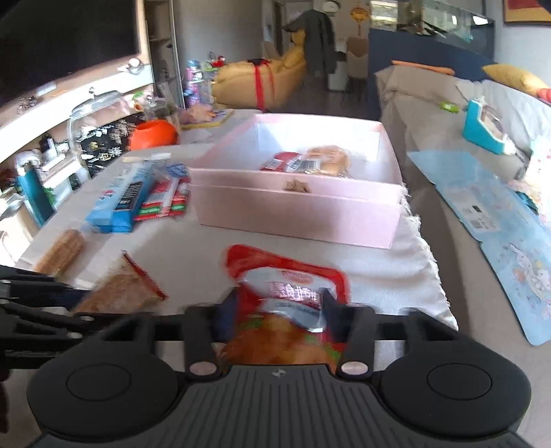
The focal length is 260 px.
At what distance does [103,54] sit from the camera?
136.9 cm

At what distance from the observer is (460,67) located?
110.6cm

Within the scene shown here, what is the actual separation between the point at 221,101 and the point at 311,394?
195.8 cm

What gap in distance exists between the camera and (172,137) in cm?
64.0

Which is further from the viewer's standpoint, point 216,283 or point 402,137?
point 402,137

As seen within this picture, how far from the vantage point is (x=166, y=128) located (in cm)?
62.9

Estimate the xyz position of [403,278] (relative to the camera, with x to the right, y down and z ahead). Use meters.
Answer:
(0.104, 0.038, 0.196)

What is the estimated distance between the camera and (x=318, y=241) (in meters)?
0.239

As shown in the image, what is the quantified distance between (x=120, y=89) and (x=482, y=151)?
2494 mm

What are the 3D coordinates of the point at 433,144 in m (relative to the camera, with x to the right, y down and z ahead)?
(0.491, -0.281, 0.676)

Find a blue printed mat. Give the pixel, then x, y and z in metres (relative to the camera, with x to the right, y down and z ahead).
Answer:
[499,234], at (0.395, 0.003, 0.334)

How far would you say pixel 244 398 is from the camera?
4.6 cm

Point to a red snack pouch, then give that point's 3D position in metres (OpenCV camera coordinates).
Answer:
(289, 293), at (0.005, 0.029, 0.123)

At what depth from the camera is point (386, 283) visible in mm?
194

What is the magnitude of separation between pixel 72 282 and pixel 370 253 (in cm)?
30.7

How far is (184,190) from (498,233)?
0.521 meters

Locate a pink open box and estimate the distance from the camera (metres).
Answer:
(295, 214), 0.226 metres

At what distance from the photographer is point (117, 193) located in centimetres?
29.3

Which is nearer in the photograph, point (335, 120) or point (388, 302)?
point (388, 302)

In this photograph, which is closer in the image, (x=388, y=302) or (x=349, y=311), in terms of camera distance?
(x=349, y=311)
